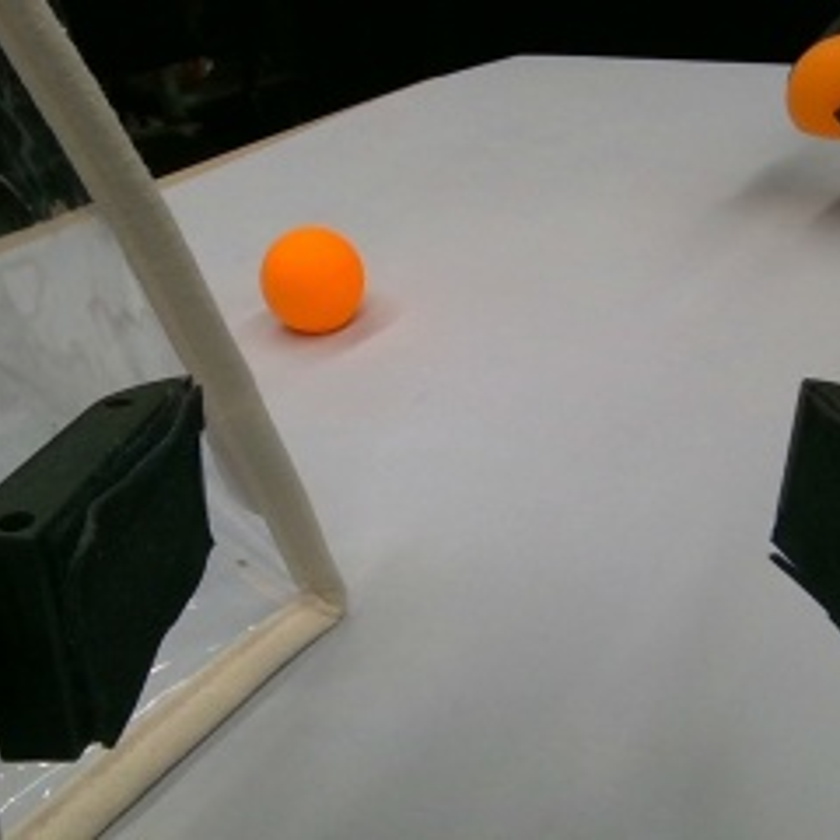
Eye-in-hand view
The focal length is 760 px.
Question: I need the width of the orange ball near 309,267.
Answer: about 38 mm

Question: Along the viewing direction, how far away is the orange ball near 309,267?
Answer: about 281 mm

